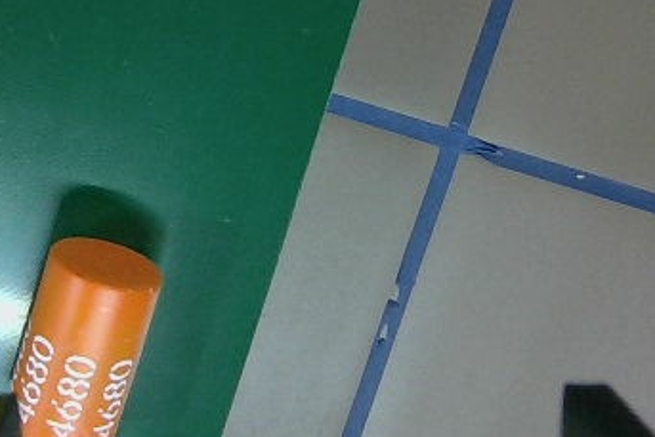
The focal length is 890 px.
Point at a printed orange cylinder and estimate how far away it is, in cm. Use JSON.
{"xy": [90, 317], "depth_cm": 33.6}
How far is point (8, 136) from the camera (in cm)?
35.7
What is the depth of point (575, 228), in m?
0.452
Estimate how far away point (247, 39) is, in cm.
35.4
